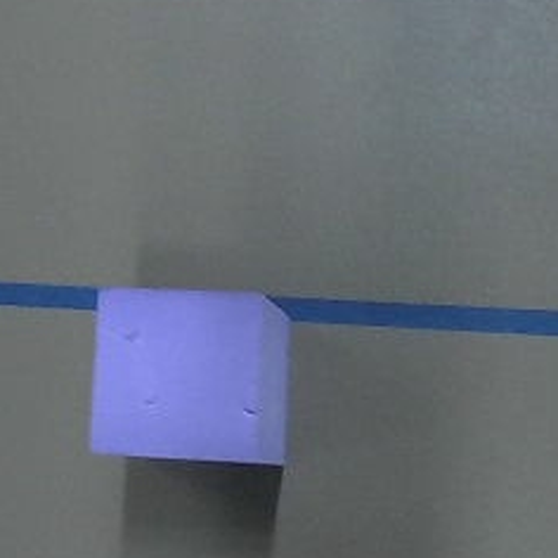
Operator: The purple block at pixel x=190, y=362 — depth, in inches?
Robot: 14.9
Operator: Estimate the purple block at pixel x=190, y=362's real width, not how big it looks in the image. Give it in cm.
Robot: 7.0
